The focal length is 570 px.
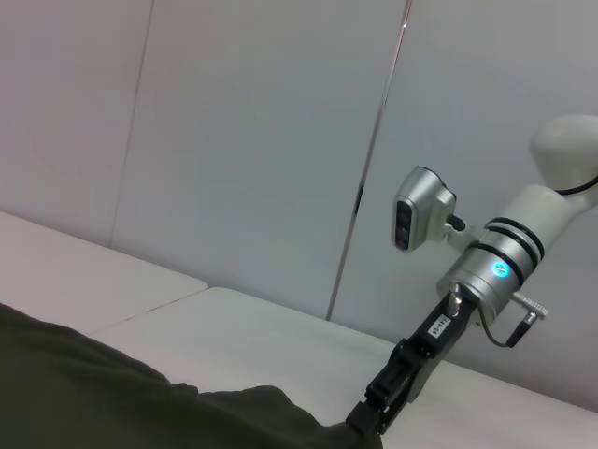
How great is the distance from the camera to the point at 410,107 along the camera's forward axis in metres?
0.730

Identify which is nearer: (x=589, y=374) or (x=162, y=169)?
(x=589, y=374)

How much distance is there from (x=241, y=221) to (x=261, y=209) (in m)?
0.036

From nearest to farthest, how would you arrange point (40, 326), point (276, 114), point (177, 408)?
point (177, 408), point (40, 326), point (276, 114)

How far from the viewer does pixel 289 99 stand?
77.7 cm

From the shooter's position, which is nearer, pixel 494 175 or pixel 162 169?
pixel 494 175

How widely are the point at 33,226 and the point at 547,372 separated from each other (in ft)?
2.523

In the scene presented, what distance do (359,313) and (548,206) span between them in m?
0.332

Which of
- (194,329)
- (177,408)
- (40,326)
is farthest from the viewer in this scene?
(194,329)

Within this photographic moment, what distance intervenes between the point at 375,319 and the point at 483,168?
0.797 ft

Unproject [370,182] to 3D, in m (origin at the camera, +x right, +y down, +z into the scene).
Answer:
(0.104, -0.060, 0.757)

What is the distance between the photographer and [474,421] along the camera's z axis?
0.579 metres

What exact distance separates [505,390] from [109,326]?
46.2 centimetres

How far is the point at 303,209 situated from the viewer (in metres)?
0.791

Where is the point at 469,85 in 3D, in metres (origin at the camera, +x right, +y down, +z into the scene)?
(0.218, -0.175, 0.706)

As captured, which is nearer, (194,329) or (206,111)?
(194,329)

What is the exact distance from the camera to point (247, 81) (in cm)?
79.2

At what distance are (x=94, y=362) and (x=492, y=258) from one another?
0.357m

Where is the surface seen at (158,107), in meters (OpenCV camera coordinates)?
(-0.197, -0.177, 0.838)

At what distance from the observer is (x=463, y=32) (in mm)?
702

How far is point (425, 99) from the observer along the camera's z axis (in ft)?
2.374

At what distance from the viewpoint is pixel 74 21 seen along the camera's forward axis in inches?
33.73

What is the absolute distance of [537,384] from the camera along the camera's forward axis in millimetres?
713
